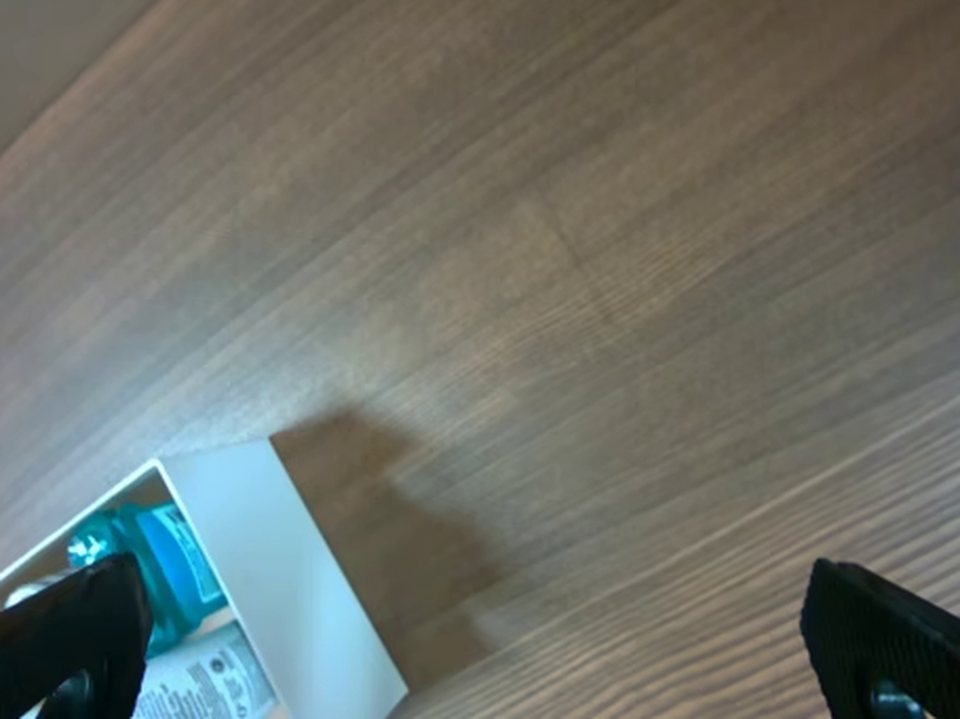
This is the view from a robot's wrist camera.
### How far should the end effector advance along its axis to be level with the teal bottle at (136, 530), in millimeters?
Approx. 202 mm

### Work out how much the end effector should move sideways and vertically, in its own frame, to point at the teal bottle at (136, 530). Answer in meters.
Left by 0.184 m and down by 0.163 m

